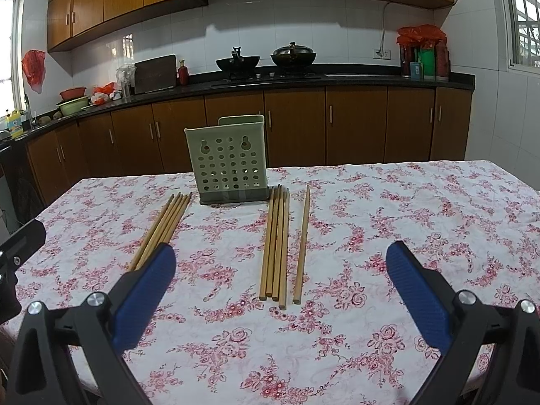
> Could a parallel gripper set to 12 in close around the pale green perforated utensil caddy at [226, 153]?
Yes
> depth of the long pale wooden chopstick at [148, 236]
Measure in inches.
About 14.3 in
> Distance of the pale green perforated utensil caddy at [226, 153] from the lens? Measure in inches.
About 16.5 in
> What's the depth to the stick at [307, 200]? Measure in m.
About 0.446 m
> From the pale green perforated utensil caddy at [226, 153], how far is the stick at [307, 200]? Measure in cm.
About 16.1 cm
